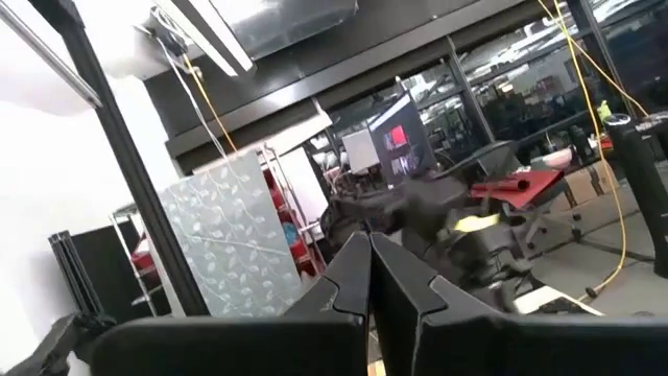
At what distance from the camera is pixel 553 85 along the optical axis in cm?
352.0

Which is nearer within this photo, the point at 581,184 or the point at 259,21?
the point at 259,21

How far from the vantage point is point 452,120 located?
3561 millimetres

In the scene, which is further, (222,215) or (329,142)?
(329,142)

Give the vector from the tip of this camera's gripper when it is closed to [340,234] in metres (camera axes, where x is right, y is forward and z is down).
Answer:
(-0.011, 0.700, 0.093)

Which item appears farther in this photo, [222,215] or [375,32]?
[375,32]

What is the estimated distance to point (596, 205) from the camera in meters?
3.295

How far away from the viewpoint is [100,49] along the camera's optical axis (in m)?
2.846

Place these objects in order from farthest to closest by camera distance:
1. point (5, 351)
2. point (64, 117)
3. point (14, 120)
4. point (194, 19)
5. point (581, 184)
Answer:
point (581, 184) → point (64, 117) → point (14, 120) → point (5, 351) → point (194, 19)

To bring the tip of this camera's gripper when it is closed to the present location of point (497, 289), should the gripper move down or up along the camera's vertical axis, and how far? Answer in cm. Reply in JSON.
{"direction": "down", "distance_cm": 10.1}

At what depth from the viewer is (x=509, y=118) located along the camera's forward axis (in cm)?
353.1

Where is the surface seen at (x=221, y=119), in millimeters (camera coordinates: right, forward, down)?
(-1245, 3525, -710)

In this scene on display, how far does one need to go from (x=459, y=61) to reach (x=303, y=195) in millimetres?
2188

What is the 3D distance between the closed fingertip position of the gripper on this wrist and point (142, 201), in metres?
0.702

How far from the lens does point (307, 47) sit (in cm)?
354.0

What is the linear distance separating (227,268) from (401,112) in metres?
1.667

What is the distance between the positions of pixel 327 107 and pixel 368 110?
44.6cm

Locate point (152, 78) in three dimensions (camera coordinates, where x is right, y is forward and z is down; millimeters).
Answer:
(-1972, 3519, -1139)

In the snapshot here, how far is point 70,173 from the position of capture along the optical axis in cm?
268.5

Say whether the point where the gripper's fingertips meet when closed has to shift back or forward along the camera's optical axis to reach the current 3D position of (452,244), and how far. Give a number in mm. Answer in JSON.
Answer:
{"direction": "forward", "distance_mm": 297}

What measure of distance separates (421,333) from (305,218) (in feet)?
8.958

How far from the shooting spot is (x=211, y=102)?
351.3 cm

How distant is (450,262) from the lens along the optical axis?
409 mm

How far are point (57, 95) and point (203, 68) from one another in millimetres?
1287

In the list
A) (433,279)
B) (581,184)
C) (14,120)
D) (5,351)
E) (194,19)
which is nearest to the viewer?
(433,279)

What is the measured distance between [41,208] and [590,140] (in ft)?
13.128

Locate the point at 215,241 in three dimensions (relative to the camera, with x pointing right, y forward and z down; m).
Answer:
(-0.850, 2.287, 0.366)
